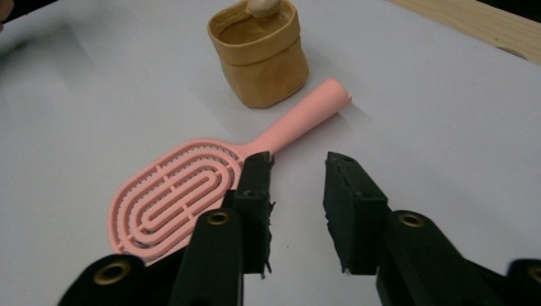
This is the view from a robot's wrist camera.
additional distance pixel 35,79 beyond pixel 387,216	29 centimetres.
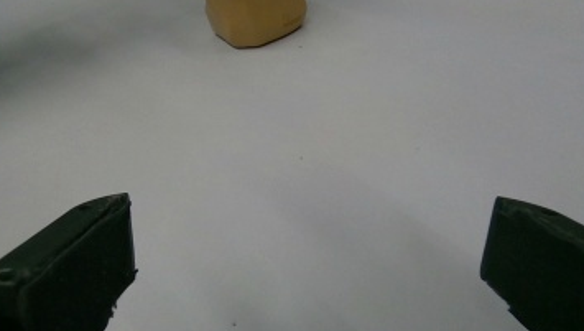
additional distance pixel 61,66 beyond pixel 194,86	5 centimetres.
